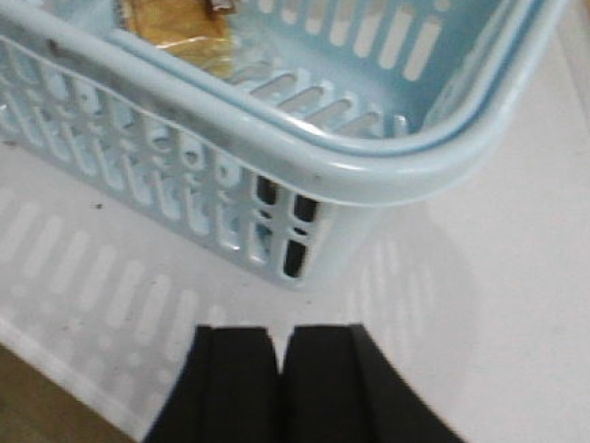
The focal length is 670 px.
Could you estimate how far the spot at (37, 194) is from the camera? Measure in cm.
41.3 centimeters
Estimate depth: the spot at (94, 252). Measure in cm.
39.9 centimeters
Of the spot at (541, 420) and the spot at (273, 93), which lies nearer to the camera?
The spot at (541, 420)
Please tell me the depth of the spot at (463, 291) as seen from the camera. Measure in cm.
41.9 centimeters
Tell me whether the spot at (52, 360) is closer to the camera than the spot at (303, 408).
No
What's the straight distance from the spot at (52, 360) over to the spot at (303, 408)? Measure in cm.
31.0 centimeters
